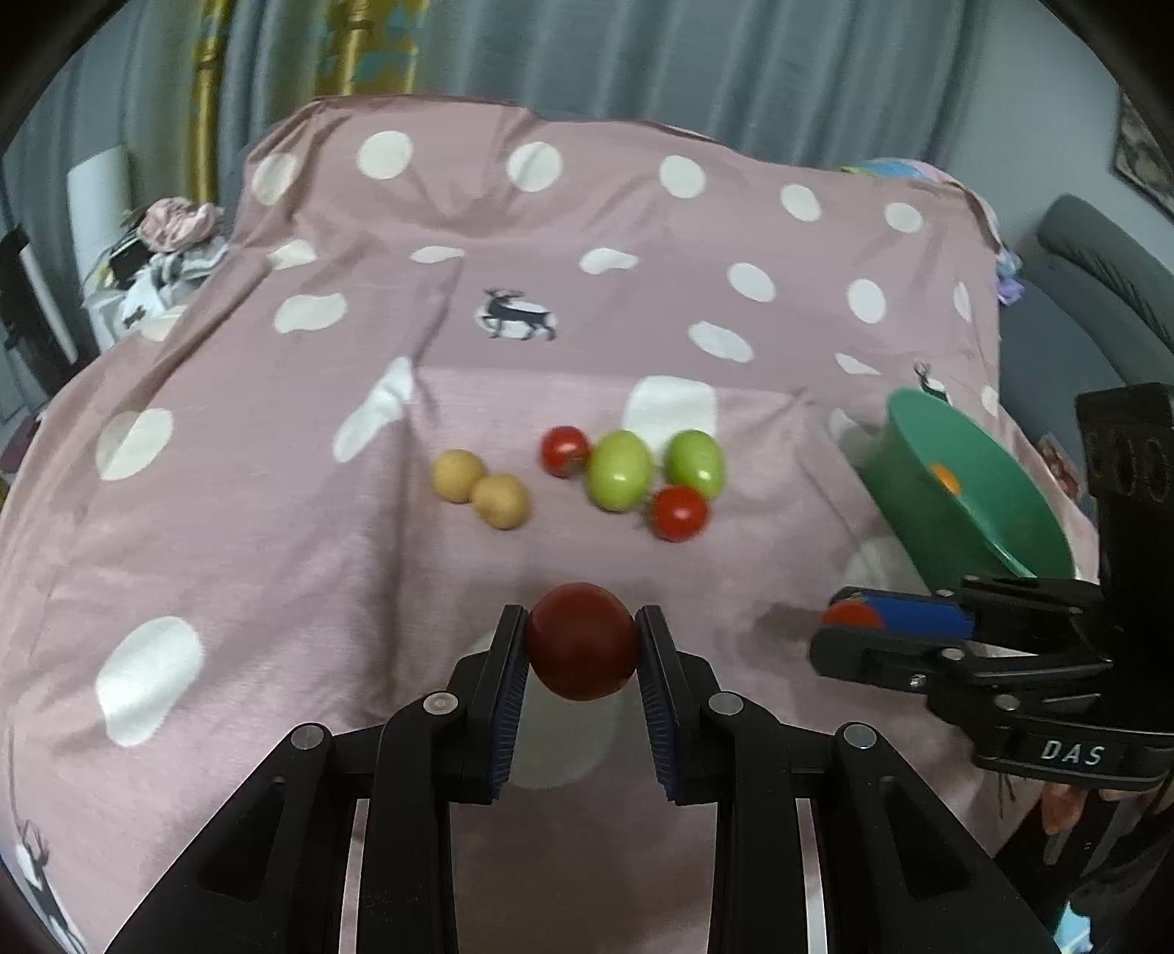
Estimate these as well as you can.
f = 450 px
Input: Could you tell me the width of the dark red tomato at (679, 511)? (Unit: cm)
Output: 3.1
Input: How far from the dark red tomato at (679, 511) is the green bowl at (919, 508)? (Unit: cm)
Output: 14.7
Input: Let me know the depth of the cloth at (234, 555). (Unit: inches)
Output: 6.7
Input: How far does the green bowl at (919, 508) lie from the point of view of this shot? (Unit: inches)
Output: 8.2
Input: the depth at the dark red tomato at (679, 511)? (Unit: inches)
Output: 8.8
